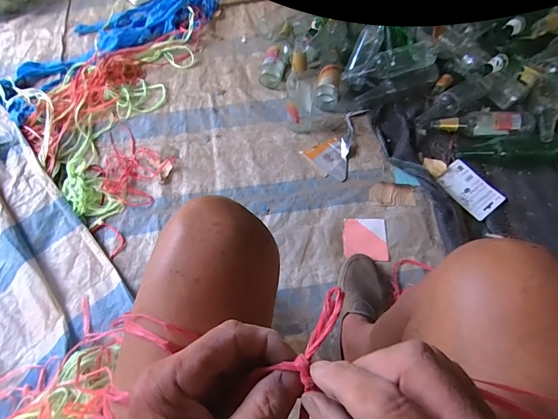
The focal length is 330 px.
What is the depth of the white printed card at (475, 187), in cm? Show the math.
Edge pixels: (447, 167), (495, 209)
Actual size ~ 17.1 cm
Apparent size = sqrt((495 - 447)**2 + (209 - 167)**2) = 64 px
Depth = focal length * actual size / apparent size = 330 * 17.1 / 64 = 88.2 cm
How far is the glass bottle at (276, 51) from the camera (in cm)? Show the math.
Edge pixels: (290, 22), (266, 87)
Actual size ~ 22.6 cm
Apparent size = sqrt((290 - 266)**2 + (87 - 22)**2) = 69 px
Depth = focal length * actual size / apparent size = 330 * 22.6 / 69 = 108.1 cm
